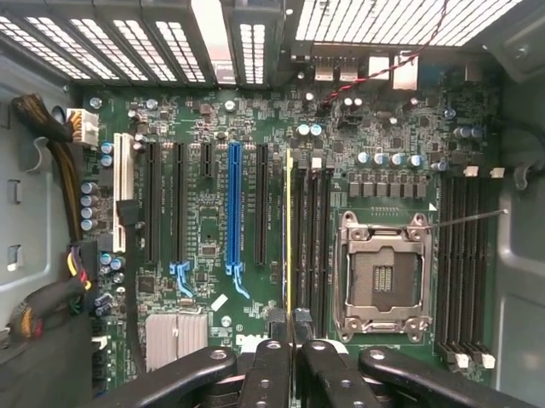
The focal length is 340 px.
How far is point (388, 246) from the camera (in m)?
0.26
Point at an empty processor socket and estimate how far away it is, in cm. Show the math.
Location: (383, 276)
Endpoints: (381, 332), (383, 226)
Apparent span = sqrt((383 - 381)**2 + (332 - 226)**2) = 106 px
True span ~ 8.3 cm
Depth = focal length * true span / apparent span = 340 * 8.3 / 106 = 26.6 cm
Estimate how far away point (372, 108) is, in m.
0.26
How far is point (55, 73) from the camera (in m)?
0.22
